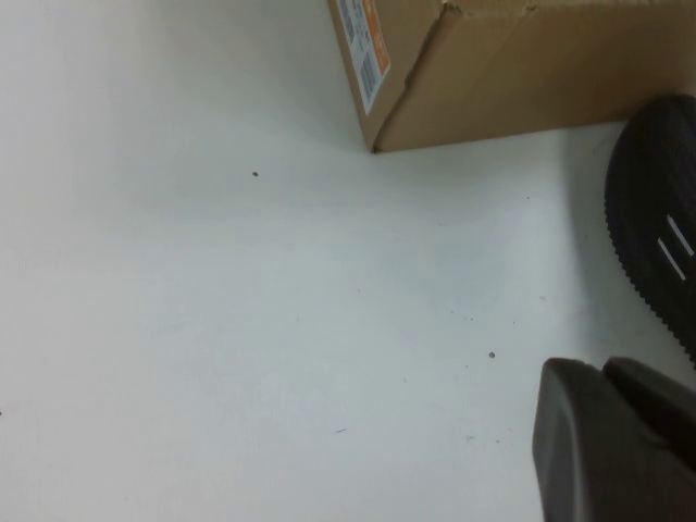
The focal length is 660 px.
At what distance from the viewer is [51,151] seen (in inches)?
13.76

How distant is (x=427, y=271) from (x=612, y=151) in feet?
0.455

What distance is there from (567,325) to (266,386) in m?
0.169

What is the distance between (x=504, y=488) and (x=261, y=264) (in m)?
0.170

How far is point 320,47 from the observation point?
1.291ft

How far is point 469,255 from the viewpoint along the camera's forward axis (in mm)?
371

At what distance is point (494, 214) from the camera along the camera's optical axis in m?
0.380

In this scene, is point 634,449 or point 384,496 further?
point 384,496

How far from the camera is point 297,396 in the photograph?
13.19 inches

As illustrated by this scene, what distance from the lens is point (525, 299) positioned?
0.369 meters

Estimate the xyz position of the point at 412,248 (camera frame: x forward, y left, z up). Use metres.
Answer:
(0.367, -0.038, 0.015)

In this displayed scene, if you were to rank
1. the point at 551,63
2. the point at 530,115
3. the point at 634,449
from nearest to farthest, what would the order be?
the point at 634,449 < the point at 551,63 < the point at 530,115

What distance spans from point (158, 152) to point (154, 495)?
177mm

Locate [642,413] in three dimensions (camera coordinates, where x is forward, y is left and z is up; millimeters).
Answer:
(90, -40, -19)

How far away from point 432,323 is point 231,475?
130mm

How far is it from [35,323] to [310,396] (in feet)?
0.457

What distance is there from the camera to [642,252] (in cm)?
37.3

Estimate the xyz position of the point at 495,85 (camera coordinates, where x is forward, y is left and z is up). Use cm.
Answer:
(31.5, -7.2, 9.0)

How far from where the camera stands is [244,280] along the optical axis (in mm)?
348

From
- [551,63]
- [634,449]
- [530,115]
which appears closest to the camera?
[634,449]

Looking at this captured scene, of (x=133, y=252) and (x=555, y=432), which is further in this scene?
(x=133, y=252)

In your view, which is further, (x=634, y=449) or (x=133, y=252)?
(x=133, y=252)

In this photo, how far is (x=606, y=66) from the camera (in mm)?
324
